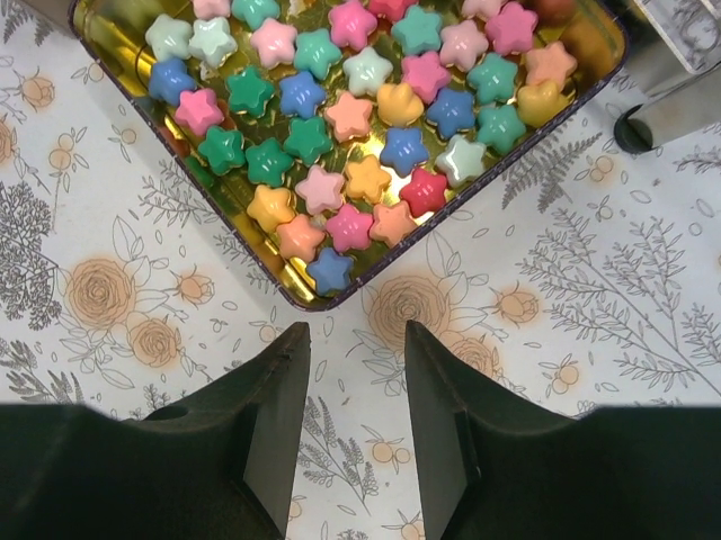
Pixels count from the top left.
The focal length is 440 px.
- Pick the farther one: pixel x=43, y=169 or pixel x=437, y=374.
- pixel x=43, y=169
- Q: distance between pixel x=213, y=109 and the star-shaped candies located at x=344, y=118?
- 6.5 cm
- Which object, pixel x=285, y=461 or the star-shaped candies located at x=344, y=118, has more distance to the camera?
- the star-shaped candies located at x=344, y=118
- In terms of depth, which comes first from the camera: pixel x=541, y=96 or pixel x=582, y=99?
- pixel x=582, y=99
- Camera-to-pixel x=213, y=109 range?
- 21.7 cm
